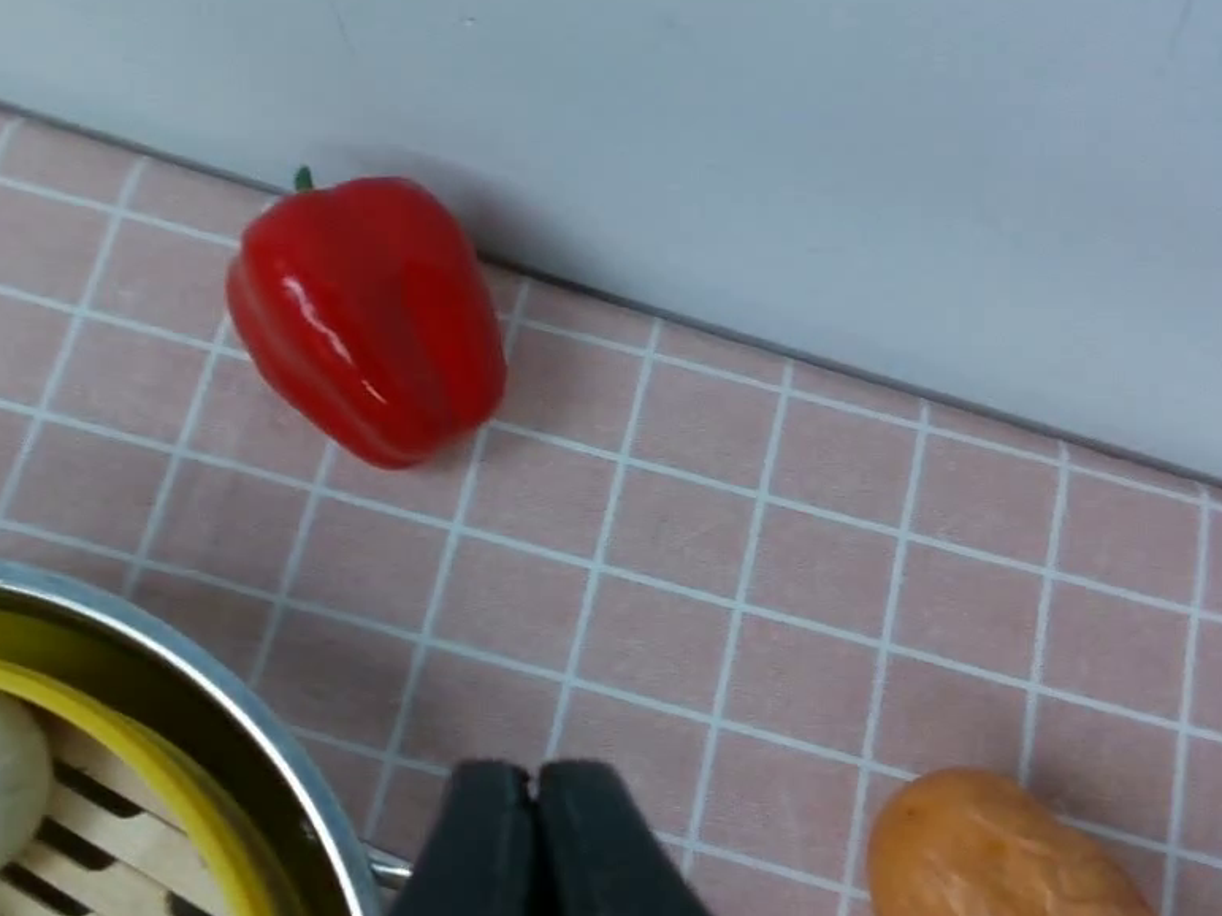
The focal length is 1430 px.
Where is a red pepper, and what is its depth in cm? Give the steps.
Pixel: (357, 292)
Edge pixels: (271, 210), (484, 423)
Apparent size = √((484 − 271)² + (423 − 210)²) = 301 px
Physical size ≈ 9.1 cm
Depth = focal length × physical size ÷ apparent size = 1430 × 9.1 ÷ 301 = 43.2 cm
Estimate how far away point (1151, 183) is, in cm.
36.4
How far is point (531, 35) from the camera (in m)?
0.384
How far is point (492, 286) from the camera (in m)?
0.501
